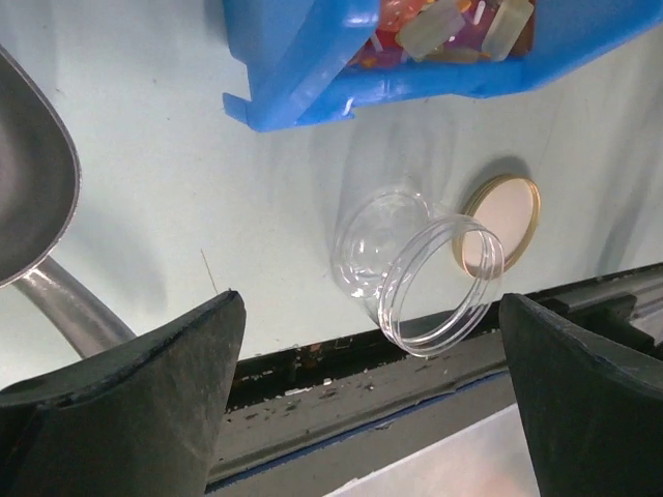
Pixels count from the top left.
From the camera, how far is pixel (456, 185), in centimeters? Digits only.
30.1
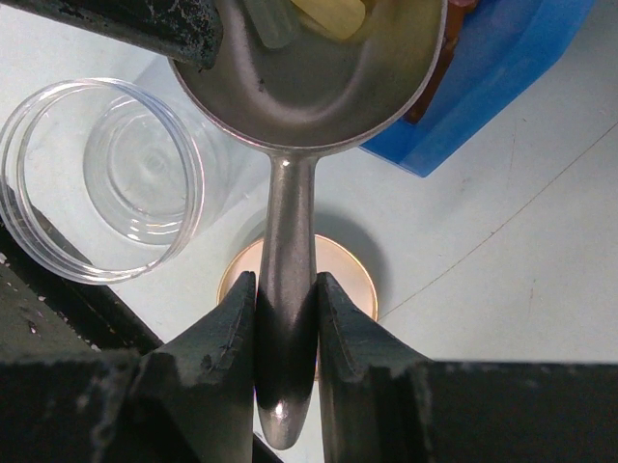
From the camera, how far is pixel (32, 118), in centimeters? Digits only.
16.2
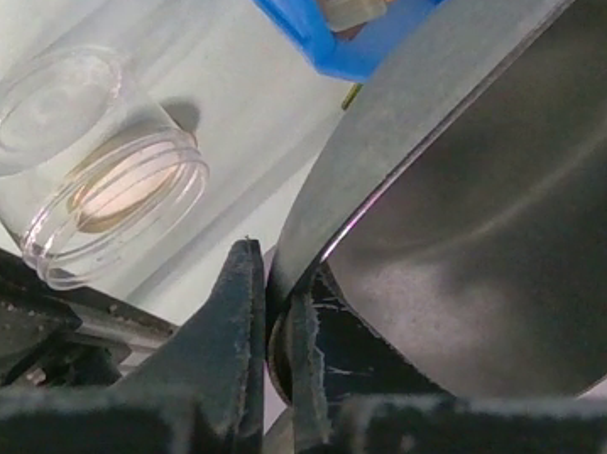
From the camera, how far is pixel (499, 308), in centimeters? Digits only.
16.5
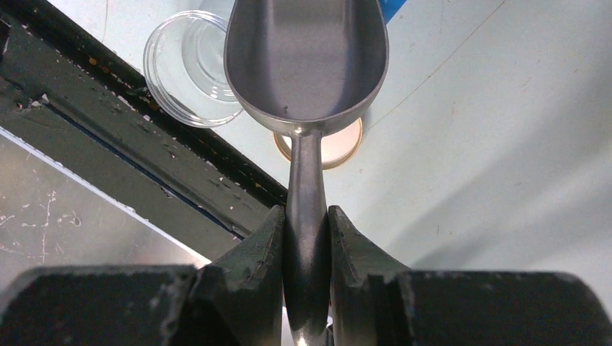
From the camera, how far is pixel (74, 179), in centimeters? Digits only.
35.3
